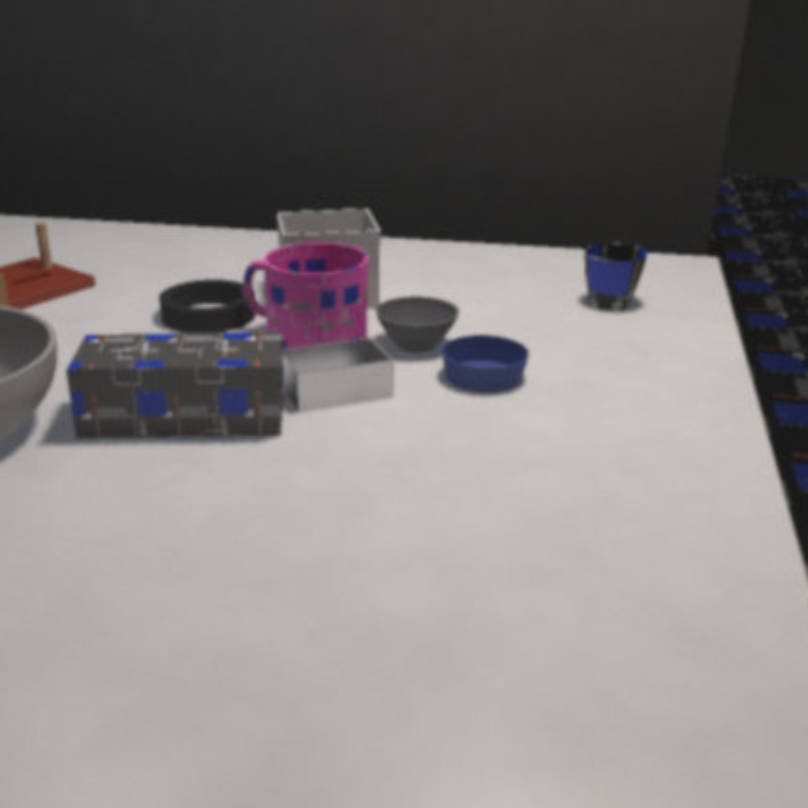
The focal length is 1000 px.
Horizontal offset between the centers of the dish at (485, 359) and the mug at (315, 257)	17.9 centimetres
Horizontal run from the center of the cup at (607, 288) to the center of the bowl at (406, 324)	24.0 centimetres
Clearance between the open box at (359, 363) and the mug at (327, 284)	4.4 centimetres
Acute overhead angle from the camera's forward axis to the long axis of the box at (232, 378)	85°
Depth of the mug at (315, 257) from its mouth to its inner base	8.1 centimetres
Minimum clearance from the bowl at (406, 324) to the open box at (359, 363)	3.8 centimetres
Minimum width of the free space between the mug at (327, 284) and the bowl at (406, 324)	0.8 centimetres
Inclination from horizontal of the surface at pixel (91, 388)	90°
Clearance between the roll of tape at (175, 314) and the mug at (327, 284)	1.0 centimetres
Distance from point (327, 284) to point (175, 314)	18.0 centimetres
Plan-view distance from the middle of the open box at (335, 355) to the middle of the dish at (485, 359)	13.6 centimetres
